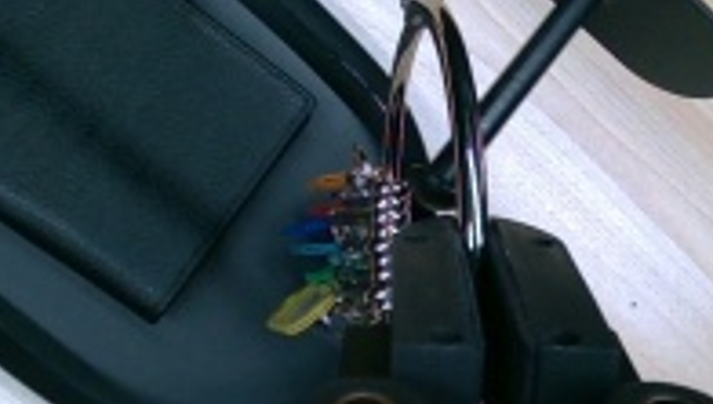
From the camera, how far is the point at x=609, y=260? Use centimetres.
31.0 centimetres
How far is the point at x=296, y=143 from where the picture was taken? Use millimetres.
294 millimetres
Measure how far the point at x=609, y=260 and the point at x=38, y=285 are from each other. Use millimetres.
213 millimetres
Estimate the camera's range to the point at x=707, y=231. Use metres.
0.318 metres
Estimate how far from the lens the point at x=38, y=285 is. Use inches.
11.0 inches
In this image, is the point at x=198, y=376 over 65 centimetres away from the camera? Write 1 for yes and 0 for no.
0
